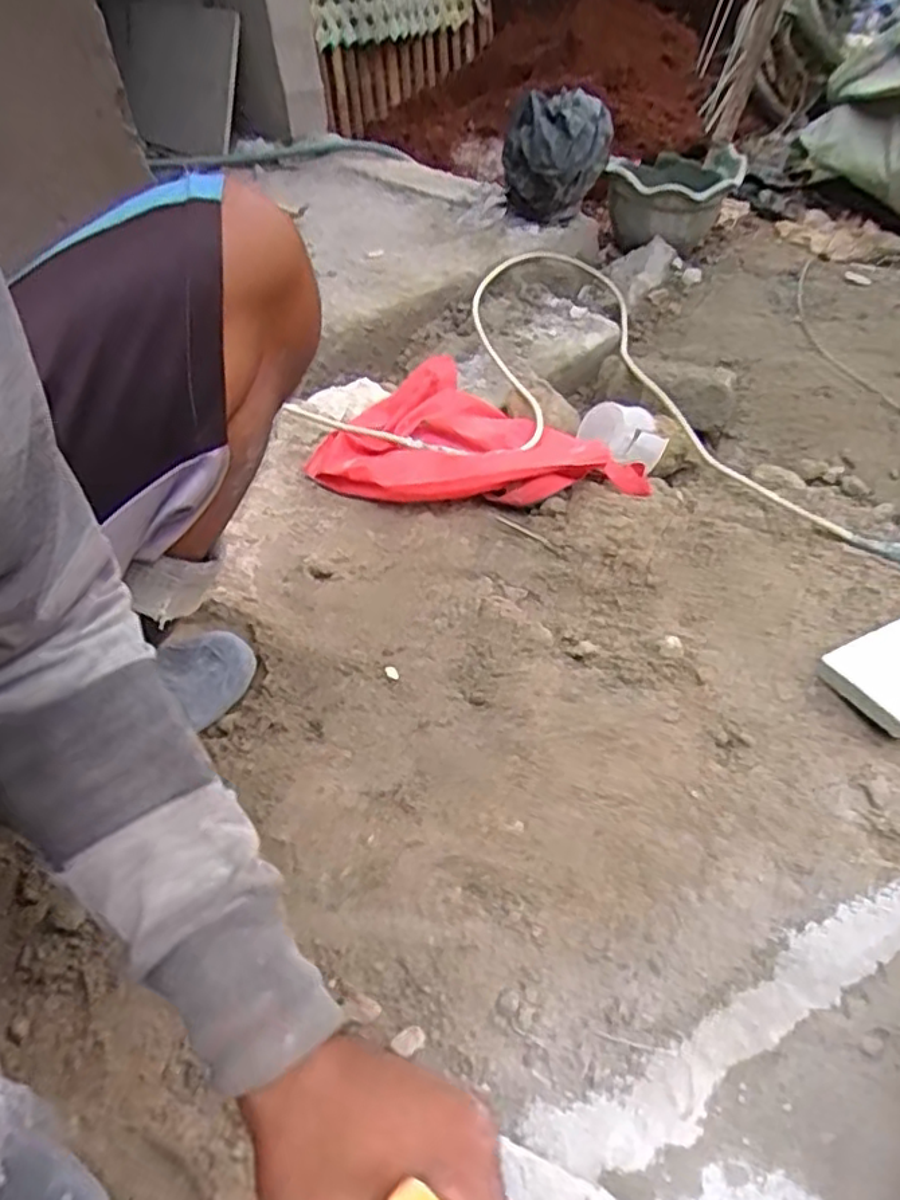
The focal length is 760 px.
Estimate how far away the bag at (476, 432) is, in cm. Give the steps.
Opposite edges: (303, 467), (648, 478)
Physical size ≈ 43.7 cm
Apparent size = √((648 − 303)² + (478 − 467)²) = 345 px
Distance = focal length × physical size / apparent size = 760 × 43.7 / 345 = 96.3 cm
